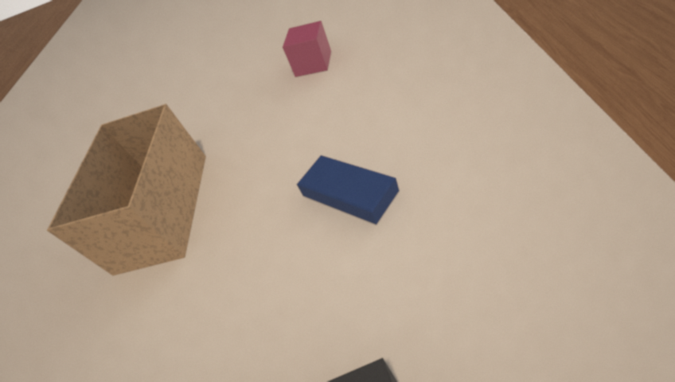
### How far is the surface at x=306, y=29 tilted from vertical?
90 degrees.

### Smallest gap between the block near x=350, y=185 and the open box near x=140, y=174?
4.2 inches.

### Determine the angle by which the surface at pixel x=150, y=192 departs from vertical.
0 degrees.

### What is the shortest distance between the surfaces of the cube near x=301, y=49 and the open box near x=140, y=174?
5.5 inches.

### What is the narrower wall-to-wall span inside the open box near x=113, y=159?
2.6 inches.

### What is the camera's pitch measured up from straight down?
44 degrees.

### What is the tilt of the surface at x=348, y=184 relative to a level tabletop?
0 degrees.

